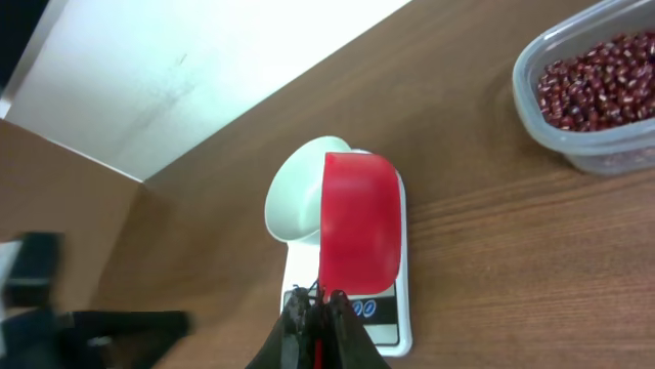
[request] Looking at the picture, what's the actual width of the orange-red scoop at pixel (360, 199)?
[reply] 2.7 centimeters
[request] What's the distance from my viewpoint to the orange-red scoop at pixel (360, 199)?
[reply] 10.8 centimeters
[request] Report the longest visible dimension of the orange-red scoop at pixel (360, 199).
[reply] 4.8 centimeters
